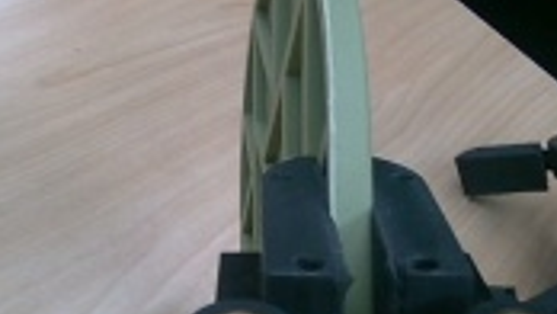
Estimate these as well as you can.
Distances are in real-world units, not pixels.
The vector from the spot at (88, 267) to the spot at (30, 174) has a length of 4.7cm.
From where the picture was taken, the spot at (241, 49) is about 36.7cm away.
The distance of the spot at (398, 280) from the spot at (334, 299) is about 0.8cm.
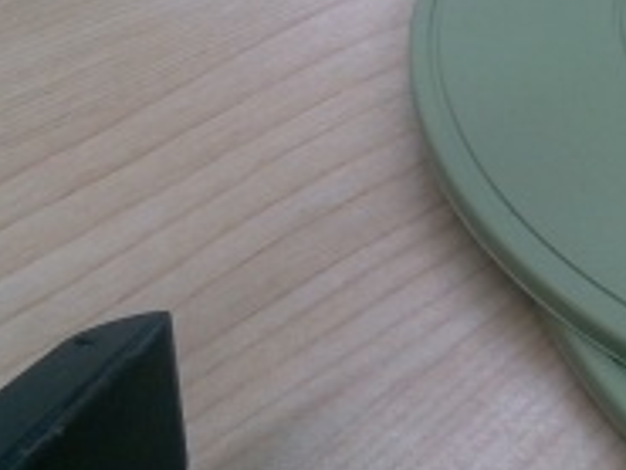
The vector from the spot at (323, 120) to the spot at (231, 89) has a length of 2.2cm.
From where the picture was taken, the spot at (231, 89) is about 16.1cm away.
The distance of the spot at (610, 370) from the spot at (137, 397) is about 5.9cm.
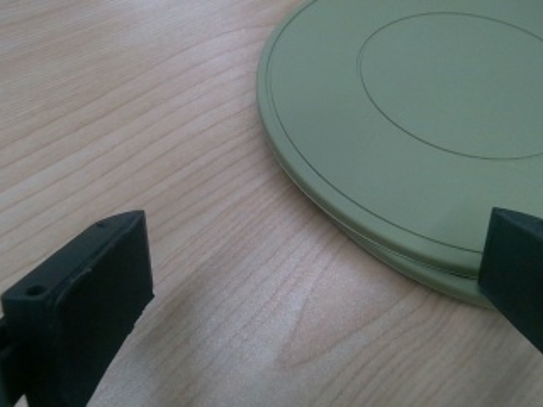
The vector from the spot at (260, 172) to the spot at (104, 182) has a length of 5.7cm.
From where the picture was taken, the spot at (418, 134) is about 11.5cm away.
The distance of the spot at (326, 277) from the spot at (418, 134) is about 5.3cm.
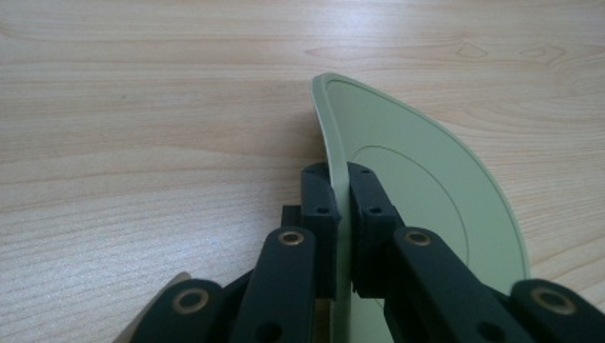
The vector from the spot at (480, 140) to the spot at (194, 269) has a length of 18.9cm.
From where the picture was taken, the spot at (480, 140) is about 20.4cm away.
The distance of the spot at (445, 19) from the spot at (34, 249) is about 30.1cm.
